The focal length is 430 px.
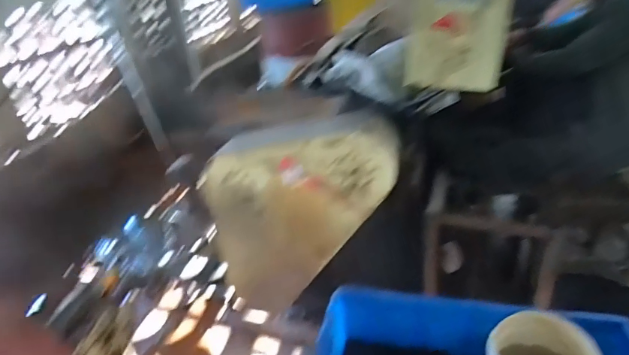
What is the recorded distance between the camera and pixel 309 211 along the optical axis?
1.270 m

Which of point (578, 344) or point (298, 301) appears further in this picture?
point (298, 301)

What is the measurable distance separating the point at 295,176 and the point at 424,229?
1.489ft

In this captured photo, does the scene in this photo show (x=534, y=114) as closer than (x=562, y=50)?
No

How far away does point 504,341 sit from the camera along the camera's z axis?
76.8 centimetres

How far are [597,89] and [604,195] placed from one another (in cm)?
42.2

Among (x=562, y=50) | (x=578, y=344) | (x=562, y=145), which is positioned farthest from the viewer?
(x=562, y=145)

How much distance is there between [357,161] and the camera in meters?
1.138

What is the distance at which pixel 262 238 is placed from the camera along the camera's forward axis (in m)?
1.398

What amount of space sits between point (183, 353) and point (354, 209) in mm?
966

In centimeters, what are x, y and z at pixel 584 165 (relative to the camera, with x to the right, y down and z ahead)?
(98.2, -4.5, 155.2)

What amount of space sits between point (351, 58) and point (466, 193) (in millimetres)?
1173

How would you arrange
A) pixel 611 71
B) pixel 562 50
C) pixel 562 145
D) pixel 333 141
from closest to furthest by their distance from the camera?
pixel 333 141 < pixel 611 71 < pixel 562 50 < pixel 562 145

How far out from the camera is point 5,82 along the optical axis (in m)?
2.388

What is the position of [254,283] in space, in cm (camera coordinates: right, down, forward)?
(-21.4, 38.2, 153.1)

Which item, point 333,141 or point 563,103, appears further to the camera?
point 563,103

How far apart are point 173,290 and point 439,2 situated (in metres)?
1.596

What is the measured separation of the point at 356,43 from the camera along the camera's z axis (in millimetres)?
1467

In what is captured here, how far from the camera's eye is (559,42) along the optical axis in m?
1.437

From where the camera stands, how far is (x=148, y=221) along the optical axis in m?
2.561

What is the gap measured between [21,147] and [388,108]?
227.5 cm

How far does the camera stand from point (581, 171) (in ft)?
5.179

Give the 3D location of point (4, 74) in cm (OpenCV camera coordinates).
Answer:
(-172.5, -57.1, 237.6)
